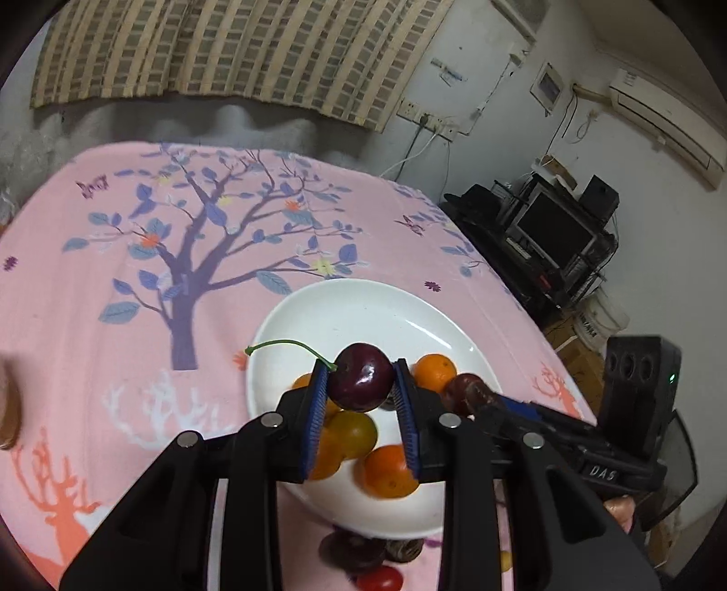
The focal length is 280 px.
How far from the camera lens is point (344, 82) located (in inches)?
26.85

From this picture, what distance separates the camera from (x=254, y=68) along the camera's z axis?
62.8 centimetres

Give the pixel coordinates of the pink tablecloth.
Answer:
(114, 318)

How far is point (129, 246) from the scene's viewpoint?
236 millimetres

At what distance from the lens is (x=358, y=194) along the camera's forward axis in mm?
576

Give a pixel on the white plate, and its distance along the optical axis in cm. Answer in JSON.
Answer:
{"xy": [364, 309], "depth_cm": 30.3}

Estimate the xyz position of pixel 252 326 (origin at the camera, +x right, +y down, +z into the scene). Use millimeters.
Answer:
(-100, 25, 249)

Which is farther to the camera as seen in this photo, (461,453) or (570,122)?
(570,122)

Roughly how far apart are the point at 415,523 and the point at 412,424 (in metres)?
0.142

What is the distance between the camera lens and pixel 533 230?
52.05 inches

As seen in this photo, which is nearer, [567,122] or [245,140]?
[245,140]

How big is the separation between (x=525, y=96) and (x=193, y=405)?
1762 mm

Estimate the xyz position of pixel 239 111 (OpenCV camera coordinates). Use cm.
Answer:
(-41.9, -65.2, 74.5)

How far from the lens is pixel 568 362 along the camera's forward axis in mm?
1003

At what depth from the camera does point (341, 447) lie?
155 millimetres

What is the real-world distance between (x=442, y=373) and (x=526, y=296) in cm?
94.7

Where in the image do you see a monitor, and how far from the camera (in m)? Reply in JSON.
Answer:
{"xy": [550, 232], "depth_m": 1.230}

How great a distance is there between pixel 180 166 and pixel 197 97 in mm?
561

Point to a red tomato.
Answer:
(380, 580)

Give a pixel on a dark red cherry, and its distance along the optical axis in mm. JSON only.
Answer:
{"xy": [361, 383], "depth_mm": 106}

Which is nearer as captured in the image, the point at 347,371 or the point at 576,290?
the point at 347,371

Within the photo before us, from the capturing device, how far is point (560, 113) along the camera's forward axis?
43.52 inches
